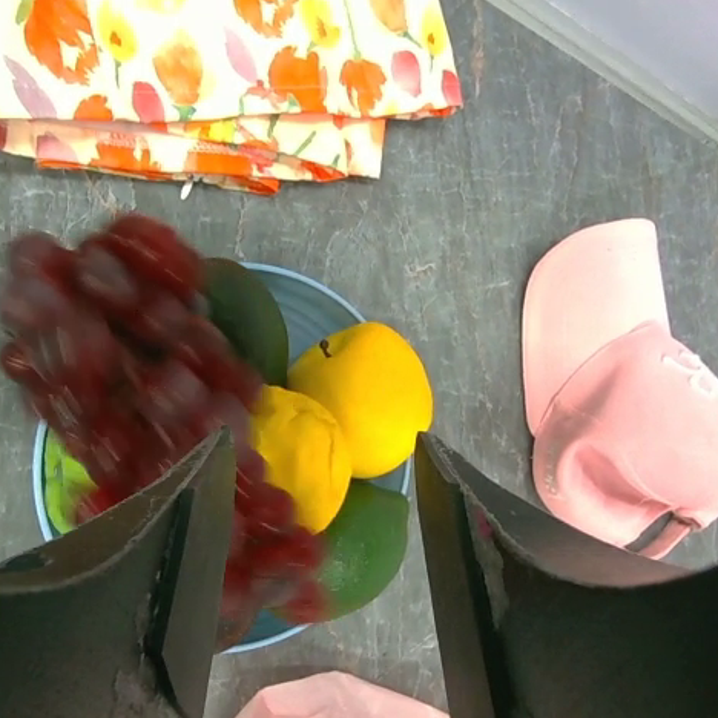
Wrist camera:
Find the distance between the yellow lemon at (296, 436) and the pink cap at (645, 439). Tell me briefly.
That's roughly 24.5 centimeters.
How about the pink cap at (645, 439), does it exceed 7.8 centimeters across?
Yes
The pink cap at (645, 439) vs the yellow lemon at (296, 436), which is nearer the lens? Tell me briefly.
That would be the yellow lemon.
please estimate depth for the blue plate at (313, 310)
Tell me briefly.
It's 33.2 centimeters away.
How far is the pink plastic bag at (327, 701) from where the picture was taken? Tell me briefly.
Roughly 33.0 centimeters.
